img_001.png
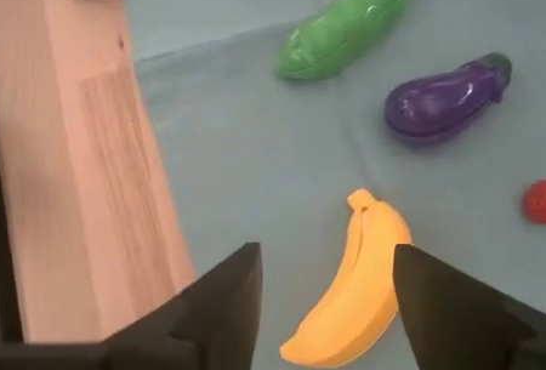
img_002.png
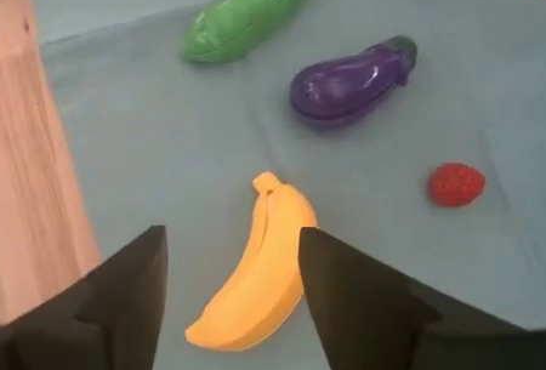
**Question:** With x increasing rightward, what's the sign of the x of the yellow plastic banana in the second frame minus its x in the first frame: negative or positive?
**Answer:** negative

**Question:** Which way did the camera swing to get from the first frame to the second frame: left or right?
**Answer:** right

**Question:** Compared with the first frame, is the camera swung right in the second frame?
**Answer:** yes

